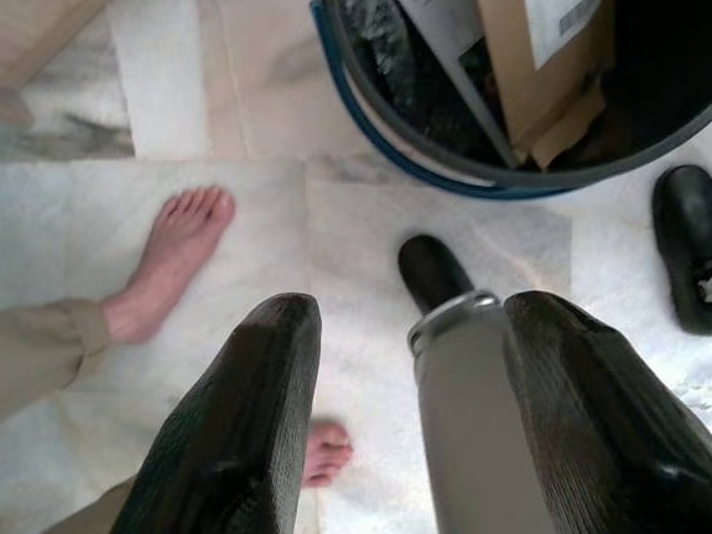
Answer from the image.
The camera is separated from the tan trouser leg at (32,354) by 51.4 cm.
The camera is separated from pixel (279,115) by 64.9 cm.
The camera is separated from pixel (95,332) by 58.7 cm.
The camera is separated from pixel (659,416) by 6.0 cm.
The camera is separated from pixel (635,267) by 59.3 cm.
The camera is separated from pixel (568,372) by 7.1 cm.
